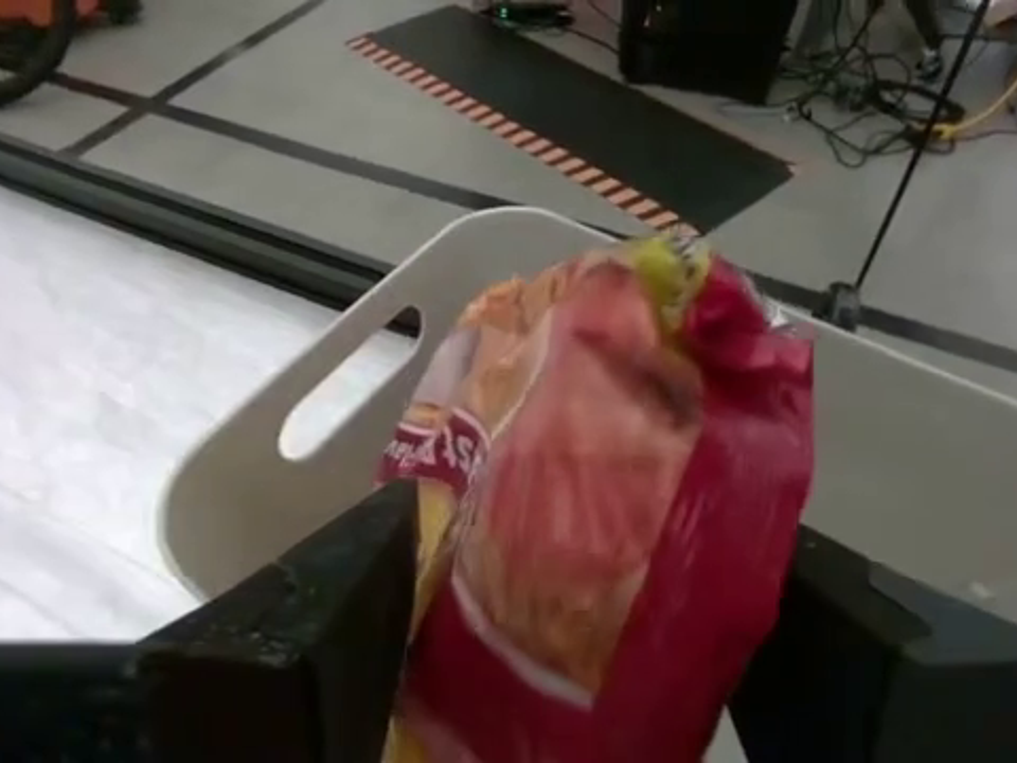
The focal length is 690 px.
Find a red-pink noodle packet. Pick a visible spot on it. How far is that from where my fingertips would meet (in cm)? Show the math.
Where the fingertips would meet: pixel (544, 501), depth ≈ 10.9 cm
Red-pink noodle packet: pixel (592, 488), depth ≈ 7.5 cm
Forward = object depth − fingertip depth = 7.5 − 10.9 = -3.4 cm
Right of the fingertips ≈ 0.2 cm
Down from the fingertips ≈ -0.7 cm
Total distance = √(forward² + right² + down²) = √((-3.4)² + 0.2² + (-0.7)²) = 3.5 cm
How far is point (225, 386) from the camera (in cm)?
25.8
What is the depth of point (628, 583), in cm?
7.1
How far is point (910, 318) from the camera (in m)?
1.415
